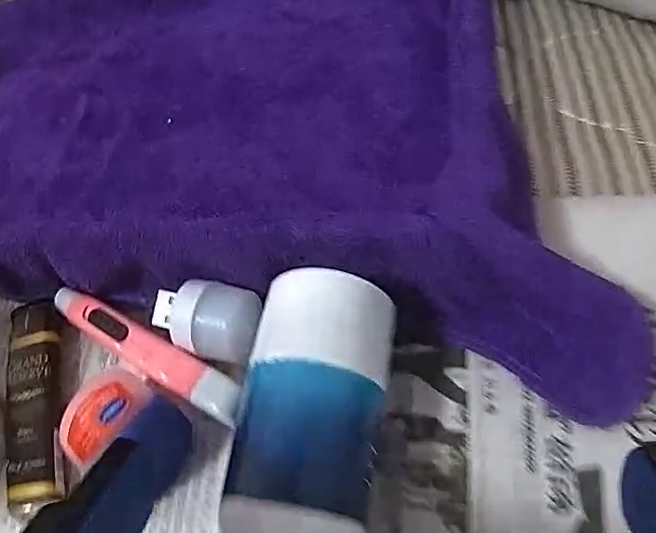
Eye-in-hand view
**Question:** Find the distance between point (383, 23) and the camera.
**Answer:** roughly 258 mm

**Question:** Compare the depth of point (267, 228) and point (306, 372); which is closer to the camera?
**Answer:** point (306, 372)

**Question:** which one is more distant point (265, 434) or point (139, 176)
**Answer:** point (139, 176)

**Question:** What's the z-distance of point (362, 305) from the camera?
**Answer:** roughly 145 mm

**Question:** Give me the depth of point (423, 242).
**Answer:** roughly 144 mm

